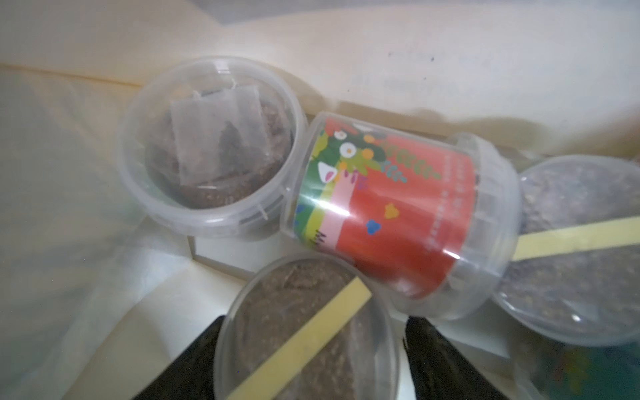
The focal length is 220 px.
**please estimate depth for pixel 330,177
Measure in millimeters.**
approx. 84 mm

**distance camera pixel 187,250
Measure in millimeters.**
approx. 158 mm

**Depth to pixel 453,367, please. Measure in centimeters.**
approx. 6.6 cm

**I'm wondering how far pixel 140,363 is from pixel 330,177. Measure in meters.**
approx. 0.173 m

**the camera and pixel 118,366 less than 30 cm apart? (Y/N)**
Y

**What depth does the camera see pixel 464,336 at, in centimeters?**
approx. 13.0 cm

